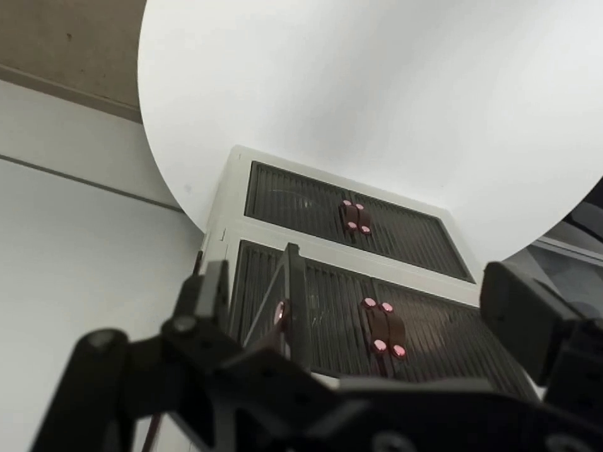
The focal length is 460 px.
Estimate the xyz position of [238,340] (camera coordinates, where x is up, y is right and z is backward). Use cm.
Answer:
(-12.8, -7.1, -51.4)

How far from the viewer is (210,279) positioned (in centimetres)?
14.2

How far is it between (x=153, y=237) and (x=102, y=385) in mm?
986

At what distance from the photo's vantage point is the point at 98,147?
4.085 feet

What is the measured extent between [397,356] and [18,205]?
2.803 feet

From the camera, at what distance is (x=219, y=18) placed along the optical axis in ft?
2.582

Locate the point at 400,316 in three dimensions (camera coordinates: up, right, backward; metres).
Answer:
(-0.125, 0.137, -0.653)

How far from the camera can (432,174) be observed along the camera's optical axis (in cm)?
94.4

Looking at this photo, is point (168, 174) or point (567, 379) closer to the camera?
point (567, 379)

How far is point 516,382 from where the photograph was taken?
612 mm

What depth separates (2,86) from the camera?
1.356m

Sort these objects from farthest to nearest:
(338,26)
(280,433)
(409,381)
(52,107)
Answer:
(52,107), (338,26), (409,381), (280,433)

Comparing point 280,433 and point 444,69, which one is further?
point 444,69

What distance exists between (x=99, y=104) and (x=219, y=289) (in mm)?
1491

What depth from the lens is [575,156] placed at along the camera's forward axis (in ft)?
3.101

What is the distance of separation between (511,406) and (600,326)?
43mm

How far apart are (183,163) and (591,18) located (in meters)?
0.756

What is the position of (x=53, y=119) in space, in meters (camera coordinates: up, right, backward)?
(0.309, -0.719, -1.294)

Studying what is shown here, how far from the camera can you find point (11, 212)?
3.097 feet

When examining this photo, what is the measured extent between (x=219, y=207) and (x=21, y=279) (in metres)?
0.406

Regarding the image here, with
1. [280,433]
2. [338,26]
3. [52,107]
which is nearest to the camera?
[280,433]

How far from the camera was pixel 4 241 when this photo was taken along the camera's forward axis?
0.874m

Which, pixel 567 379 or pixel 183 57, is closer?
pixel 567 379
